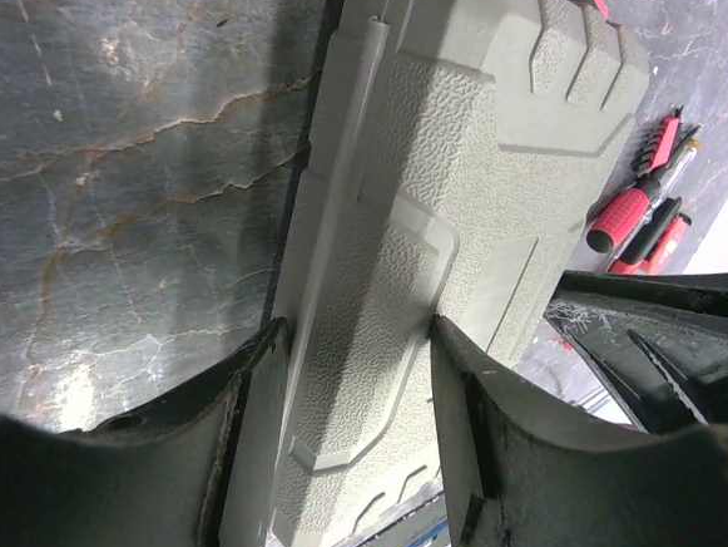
Estimate the camera's range to the spot at pixel (543, 18).
Answer:
The photo places the spot at pixel (543, 18) at a depth of 11.0 cm.
How far does the camera sit from the spot at pixel (232, 471)?
Answer:
The spot at pixel (232, 471) is at a depth of 8.3 cm.
How far are the spot at pixel (411, 487) and the spot at pixel (543, 18) from each other?
Answer:
The spot at pixel (543, 18) lies at a distance from the spot at pixel (411, 487) of about 17.7 cm.
How far are the spot at pixel (544, 425) and the spot at pixel (637, 240) from each other?
Answer:
The vector from the spot at pixel (544, 425) to the spot at pixel (637, 240) has a length of 40.5 cm.
What depth does the camera see the spot at pixel (411, 487) at?
Answer:
The spot at pixel (411, 487) is at a depth of 20.6 cm.
